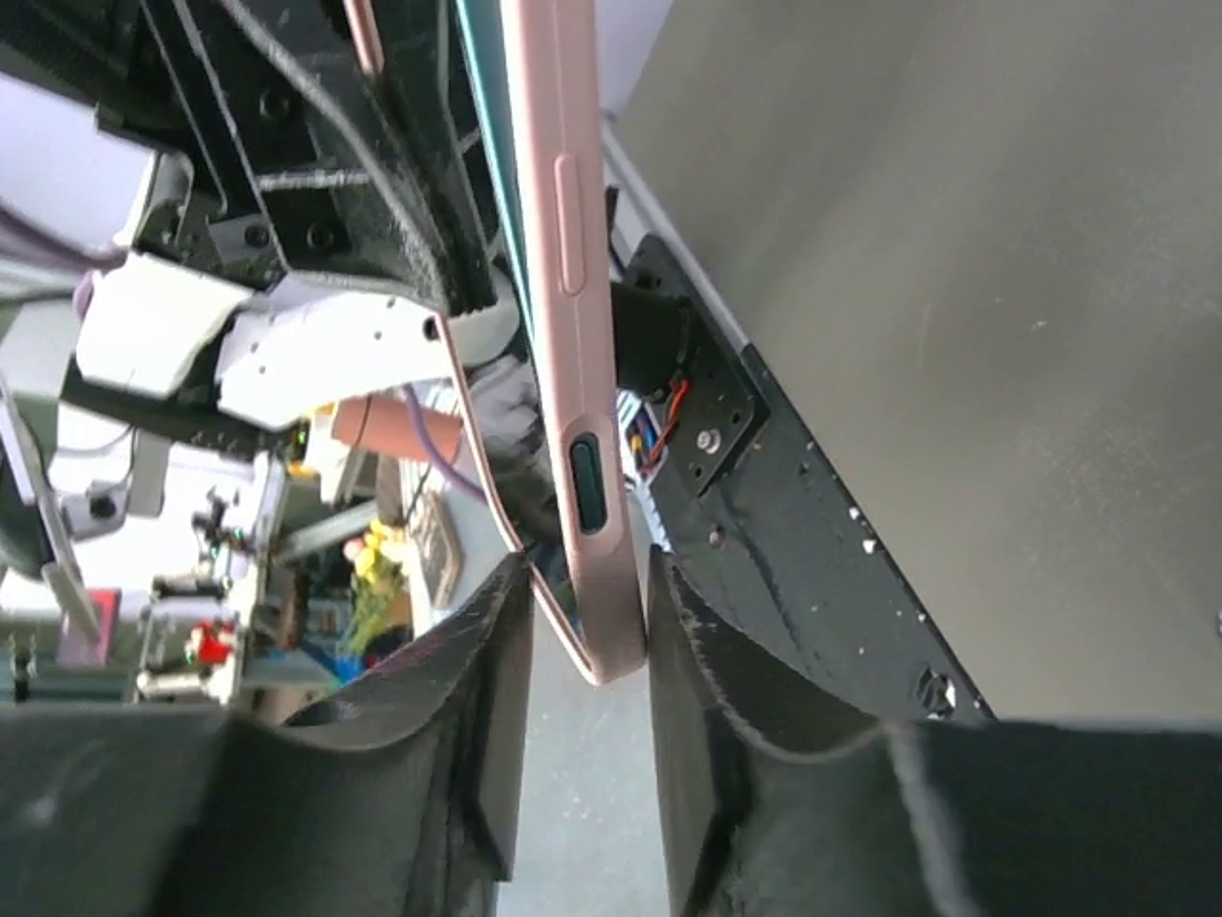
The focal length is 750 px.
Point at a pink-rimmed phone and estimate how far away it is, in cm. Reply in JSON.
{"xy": [548, 33], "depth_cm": 8.4}
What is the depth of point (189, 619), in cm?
293.7
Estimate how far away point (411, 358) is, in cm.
41.8
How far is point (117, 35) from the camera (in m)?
0.216
